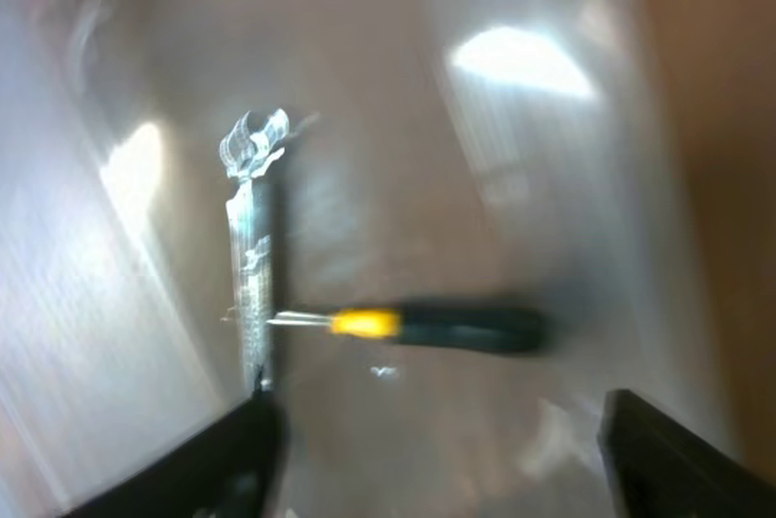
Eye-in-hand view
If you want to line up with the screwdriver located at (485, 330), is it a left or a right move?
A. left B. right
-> B
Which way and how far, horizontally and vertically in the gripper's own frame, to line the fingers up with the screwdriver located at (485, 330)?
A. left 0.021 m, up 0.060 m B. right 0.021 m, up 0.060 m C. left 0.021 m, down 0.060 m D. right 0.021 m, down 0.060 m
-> D
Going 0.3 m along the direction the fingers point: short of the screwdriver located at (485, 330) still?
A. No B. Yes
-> A
